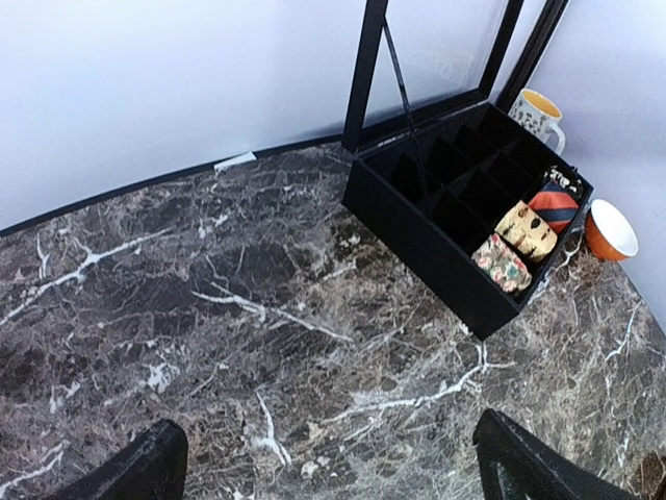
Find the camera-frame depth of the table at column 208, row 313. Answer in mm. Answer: 341mm.
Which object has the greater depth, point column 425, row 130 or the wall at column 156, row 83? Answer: Point column 425, row 130.
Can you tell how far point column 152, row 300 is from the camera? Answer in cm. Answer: 33.7cm.
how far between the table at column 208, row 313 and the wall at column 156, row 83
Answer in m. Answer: 0.258m.
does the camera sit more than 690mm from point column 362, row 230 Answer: No.
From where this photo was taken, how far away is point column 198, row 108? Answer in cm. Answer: 39.4cm.
